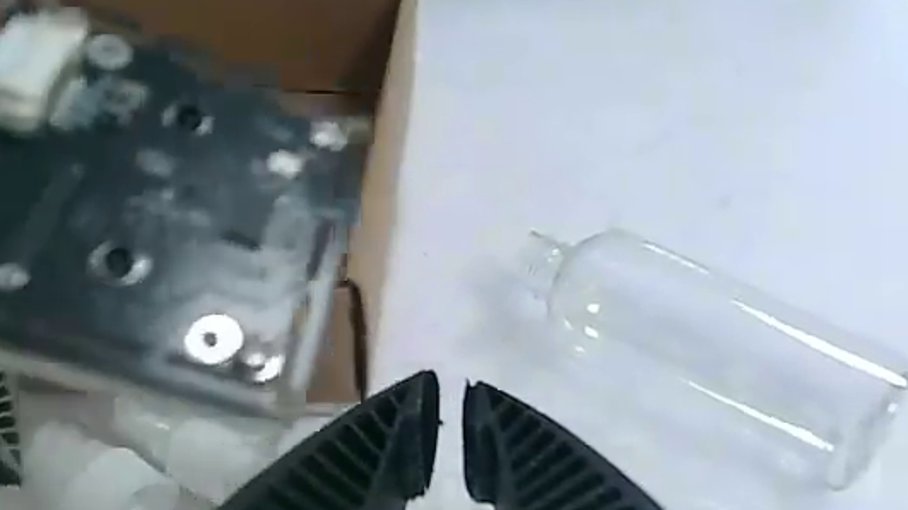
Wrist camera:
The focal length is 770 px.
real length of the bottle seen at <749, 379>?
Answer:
14.2 cm
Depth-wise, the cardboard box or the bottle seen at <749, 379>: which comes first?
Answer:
The bottle
